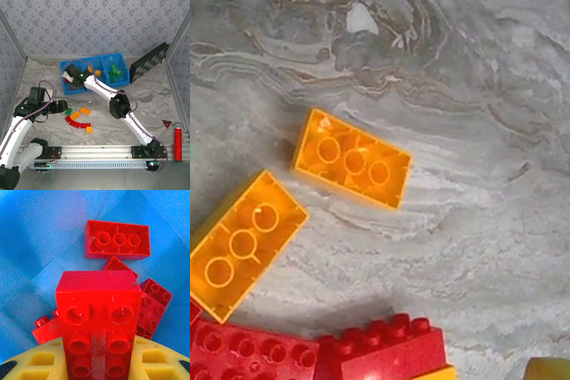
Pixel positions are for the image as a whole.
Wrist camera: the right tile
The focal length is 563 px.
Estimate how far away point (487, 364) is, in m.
0.345
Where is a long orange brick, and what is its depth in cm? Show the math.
Pixel: (240, 245)
Endpoints: (193, 297), (285, 187)
Size in the image = sqrt((285 - 193)^2 + (297 - 187)^2) = 143 px
True size ≈ 6.3 cm
Depth = focal length * true size / size in the image = 563 * 6.3 / 143 = 24.8 cm
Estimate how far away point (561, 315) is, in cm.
37.9
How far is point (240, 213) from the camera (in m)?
0.253
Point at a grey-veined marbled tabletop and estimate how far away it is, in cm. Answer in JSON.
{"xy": [524, 95], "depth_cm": 37.4}
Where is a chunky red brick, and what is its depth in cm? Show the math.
Pixel: (378, 355)
Endpoints: (315, 376), (441, 334)
Size in the image = sqrt((441 - 315)^2 + (376 - 334)^2) = 133 px
True size ≈ 6.8 cm
Depth = focal length * true size / size in the image = 563 * 6.8 / 133 = 28.8 cm
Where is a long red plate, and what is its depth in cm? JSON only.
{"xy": [246, 363], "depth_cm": 24.9}
